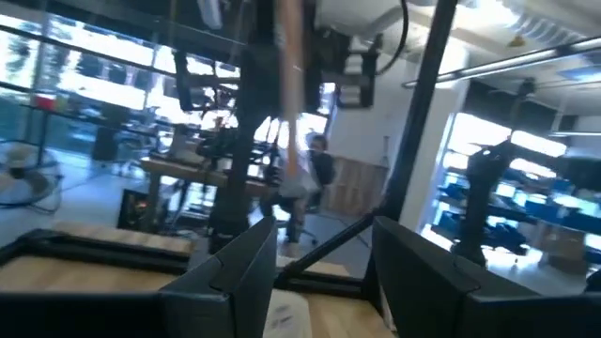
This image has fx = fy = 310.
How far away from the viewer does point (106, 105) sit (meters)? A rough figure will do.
3.99 meters.
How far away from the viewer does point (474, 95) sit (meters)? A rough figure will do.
4.78 meters.
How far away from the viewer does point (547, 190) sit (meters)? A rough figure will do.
4.39 meters.
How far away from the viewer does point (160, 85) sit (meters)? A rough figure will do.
4.10 meters.
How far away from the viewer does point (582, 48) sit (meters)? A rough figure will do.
2.68 meters.
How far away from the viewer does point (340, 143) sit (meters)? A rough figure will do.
4.82 meters.
